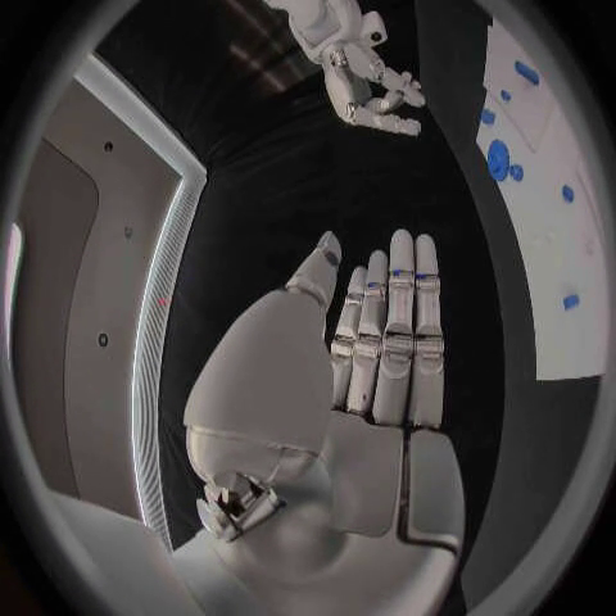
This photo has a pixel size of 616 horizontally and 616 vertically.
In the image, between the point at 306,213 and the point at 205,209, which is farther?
the point at 205,209

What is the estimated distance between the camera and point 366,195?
2.352ft

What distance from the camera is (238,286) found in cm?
82.0

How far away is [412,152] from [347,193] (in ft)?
1.363

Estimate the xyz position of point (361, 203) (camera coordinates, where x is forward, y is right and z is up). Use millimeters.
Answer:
(718, 224, 380)

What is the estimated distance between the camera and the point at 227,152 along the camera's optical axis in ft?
4.045

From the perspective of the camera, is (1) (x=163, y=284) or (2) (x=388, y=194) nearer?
(2) (x=388, y=194)

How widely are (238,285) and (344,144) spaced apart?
2.913ft

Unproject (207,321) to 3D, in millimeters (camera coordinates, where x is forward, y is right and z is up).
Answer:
(819, -556, -59)

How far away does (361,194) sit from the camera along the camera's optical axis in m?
0.728

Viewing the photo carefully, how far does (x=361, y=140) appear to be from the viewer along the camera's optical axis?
0.809 meters

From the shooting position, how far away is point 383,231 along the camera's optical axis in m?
0.651

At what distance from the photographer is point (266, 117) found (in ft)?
3.514

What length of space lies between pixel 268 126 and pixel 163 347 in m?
1.551

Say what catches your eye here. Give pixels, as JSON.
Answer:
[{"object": "blue disc", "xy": [499, 159]}, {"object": "board", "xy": [565, 257]}]

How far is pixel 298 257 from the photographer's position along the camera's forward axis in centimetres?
75.5

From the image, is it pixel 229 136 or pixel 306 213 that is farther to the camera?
pixel 229 136

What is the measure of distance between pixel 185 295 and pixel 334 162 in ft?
3.608
